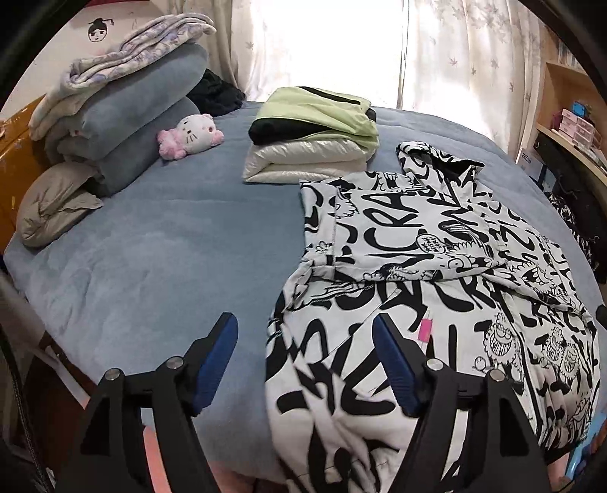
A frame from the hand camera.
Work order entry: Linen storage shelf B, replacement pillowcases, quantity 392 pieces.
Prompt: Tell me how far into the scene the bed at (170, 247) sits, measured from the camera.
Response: 35.6 centimeters

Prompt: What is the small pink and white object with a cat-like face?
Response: It is a plush toy.

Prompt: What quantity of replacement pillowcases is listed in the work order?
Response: The work order lists 392 pieces.

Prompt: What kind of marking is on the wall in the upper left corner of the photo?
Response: A cartoon face with dark hair

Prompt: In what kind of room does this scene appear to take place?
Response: The scene appears to take place in a bedroom.

